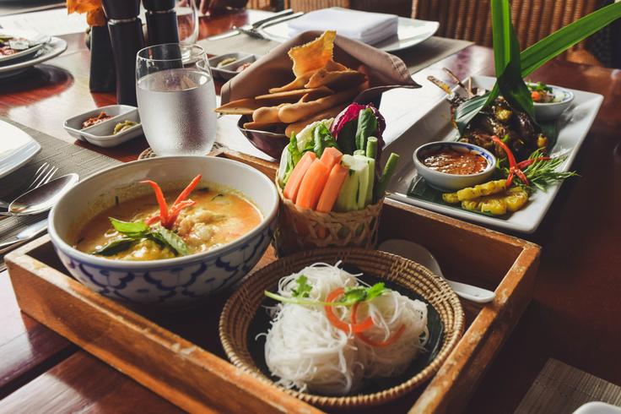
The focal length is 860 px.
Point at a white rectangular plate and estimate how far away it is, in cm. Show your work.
Position in the image: (445, 132)
Edges: (395, 174), (580, 144)
Size in pixels = √((580 − 395)² + (174 − 144)²) = 187 px
Real size ≈ 20.9 cm
Distance = focal length × real size / size in pixels = 860 × 20.9 / 187 = 96.1 cm
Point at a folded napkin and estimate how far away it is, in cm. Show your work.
Position in the image: (342, 53)
Edges: (223, 85), (402, 60)
Size in pixels = √((402 − 223)² + (85 − 60)²) = 181 px
Real size ≈ 18.8 cm
Distance = focal length × real size / size in pixels = 860 × 18.8 / 181 = 89.3 cm
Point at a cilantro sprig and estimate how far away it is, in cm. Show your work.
Position in the image: (343, 301)
Edges: (265, 295), (386, 291)
Size in pixels = √((386 − 265)² + (295 − 291)²) = 121 px
Real size ≈ 8.4 cm
Distance = focal length × real size / size in pixels = 860 × 8.4 / 121 = 59.7 cm
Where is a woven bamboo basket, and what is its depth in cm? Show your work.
Position in the image: (366, 264)
Edges: (221, 318), (462, 312)
Size in pixels = √((462 − 221)² + (318 − 312)²) = 241 px
Real size ≈ 17.8 cm
Distance = focal length × real size / size in pixels = 860 × 17.8 / 241 = 63.5 cm
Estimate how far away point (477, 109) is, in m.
0.96
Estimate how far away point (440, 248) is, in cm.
71.6
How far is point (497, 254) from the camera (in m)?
0.69
